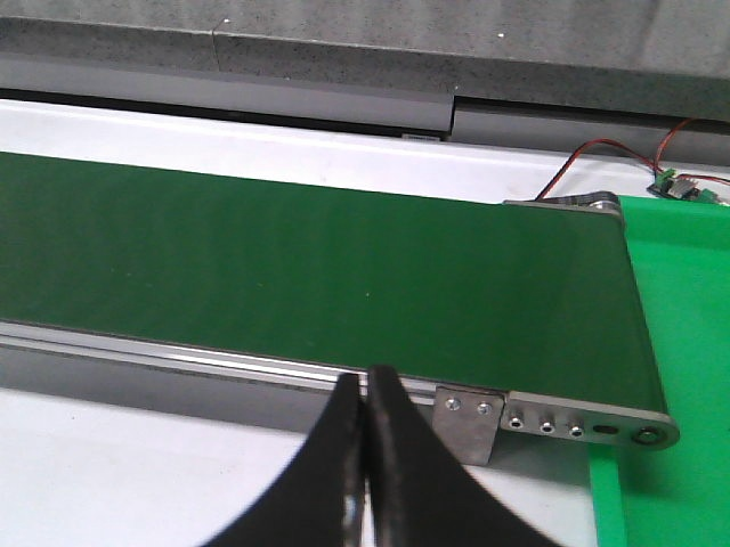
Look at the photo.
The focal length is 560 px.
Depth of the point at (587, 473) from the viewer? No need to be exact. 31 cm.
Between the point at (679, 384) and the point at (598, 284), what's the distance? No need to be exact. 9 cm.
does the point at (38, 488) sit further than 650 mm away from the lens No.
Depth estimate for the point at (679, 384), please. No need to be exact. 35 cm.
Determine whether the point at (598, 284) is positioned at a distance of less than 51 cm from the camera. Yes.
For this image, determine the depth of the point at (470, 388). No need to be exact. 28 cm.
